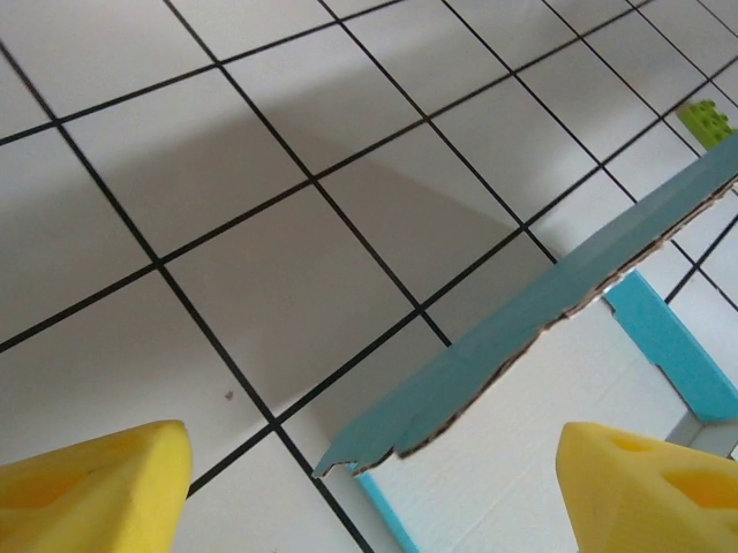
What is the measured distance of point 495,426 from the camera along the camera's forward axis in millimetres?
244

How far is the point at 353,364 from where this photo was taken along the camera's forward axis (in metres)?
0.238

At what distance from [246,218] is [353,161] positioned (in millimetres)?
78

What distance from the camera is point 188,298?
0.751 ft

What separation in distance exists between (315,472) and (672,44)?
0.505 m

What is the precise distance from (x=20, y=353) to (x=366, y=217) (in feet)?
0.604

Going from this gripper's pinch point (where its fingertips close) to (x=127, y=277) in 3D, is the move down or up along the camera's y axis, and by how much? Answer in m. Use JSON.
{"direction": "up", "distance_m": 0.035}

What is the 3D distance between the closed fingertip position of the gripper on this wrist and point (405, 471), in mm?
144

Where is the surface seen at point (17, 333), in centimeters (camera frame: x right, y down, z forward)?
(-15.7, 2.5, 20.3)

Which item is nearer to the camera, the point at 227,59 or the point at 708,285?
the point at 227,59

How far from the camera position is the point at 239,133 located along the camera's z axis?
0.897ft

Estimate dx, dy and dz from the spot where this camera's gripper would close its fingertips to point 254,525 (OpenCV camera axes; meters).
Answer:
(-0.051, 0.074, 0.105)

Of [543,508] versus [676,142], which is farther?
[676,142]

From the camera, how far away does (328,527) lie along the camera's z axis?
206mm

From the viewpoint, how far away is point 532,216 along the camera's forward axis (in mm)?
308

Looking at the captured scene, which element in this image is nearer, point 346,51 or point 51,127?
point 51,127

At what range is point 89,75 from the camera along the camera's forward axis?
262mm

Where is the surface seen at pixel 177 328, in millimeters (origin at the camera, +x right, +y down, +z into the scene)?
(-93, 24, 222)

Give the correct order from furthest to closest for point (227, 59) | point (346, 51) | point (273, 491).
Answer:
point (346, 51) → point (227, 59) → point (273, 491)

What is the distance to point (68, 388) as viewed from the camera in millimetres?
200

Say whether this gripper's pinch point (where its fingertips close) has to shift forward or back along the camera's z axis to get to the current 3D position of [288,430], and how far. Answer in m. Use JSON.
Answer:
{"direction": "forward", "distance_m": 0.124}

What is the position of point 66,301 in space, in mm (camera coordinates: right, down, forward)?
(-142, 11, 214)

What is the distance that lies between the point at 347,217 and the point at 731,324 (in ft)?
0.917

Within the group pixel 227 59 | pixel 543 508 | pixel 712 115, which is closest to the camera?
pixel 543 508

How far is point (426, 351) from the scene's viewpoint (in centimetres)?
25.0

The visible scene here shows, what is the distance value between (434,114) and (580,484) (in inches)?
11.12

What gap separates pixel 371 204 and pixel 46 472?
227 mm
